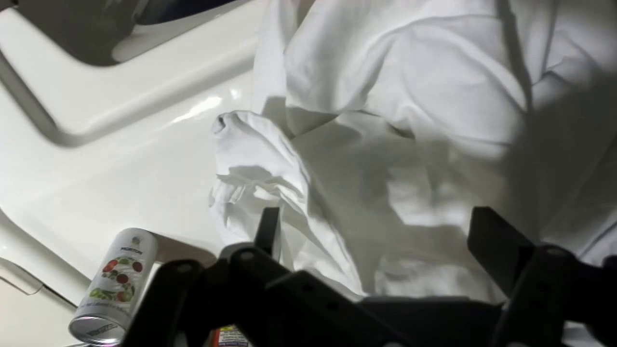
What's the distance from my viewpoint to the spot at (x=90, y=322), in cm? 26.2 cm.
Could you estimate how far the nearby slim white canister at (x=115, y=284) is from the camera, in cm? 27.9 cm.
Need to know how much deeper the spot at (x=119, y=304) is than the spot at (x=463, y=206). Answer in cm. 6.6 cm.
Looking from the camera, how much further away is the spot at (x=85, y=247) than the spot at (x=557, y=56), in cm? 10.2 cm.
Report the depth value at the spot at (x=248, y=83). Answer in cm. 26.0 cm.
